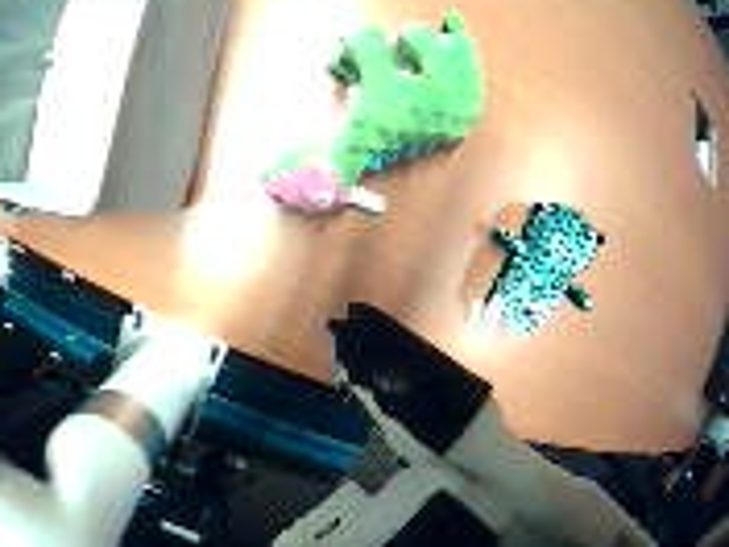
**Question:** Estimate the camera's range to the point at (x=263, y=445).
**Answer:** ~41 cm

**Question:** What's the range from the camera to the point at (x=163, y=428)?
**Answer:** ~24 cm

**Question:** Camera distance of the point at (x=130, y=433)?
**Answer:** ~19 cm

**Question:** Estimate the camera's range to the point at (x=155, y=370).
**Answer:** ~27 cm

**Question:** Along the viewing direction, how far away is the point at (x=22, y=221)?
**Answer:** ~23 cm

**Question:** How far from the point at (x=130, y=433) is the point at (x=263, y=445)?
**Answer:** ~25 cm

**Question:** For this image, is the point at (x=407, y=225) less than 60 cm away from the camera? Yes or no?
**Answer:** yes

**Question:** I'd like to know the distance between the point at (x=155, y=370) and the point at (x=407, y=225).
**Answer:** ~32 cm

